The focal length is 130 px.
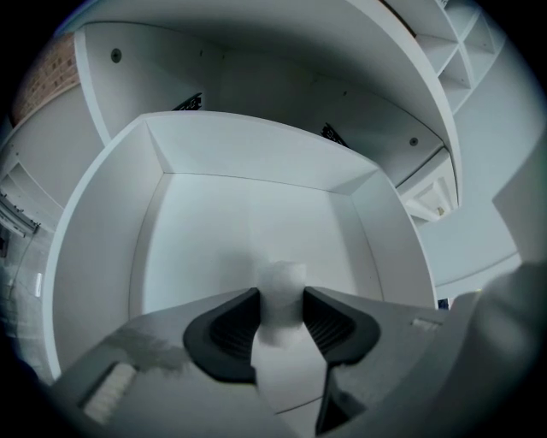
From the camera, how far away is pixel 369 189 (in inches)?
6.91

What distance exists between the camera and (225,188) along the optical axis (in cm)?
13.9

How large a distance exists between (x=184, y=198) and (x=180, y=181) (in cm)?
2.5

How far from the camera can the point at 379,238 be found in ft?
0.518

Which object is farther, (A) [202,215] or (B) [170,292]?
(A) [202,215]

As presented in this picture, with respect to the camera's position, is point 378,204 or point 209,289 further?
point 378,204

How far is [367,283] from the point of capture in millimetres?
144

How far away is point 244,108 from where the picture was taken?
25.9 cm

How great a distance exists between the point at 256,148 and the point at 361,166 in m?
0.142

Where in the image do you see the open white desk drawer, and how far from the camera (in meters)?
(247, 230), 0.127 meters

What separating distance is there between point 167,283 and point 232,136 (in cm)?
14.5

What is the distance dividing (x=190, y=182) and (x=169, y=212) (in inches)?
1.64

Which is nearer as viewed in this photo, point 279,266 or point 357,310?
point 357,310

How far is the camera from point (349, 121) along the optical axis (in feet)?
0.757

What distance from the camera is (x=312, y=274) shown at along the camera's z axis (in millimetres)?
128

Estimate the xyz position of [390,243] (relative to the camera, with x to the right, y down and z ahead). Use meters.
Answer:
(0.156, 0.033, 0.142)

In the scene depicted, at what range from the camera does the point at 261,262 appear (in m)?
0.118

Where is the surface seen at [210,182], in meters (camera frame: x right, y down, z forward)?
(-0.077, -0.043, 0.137)
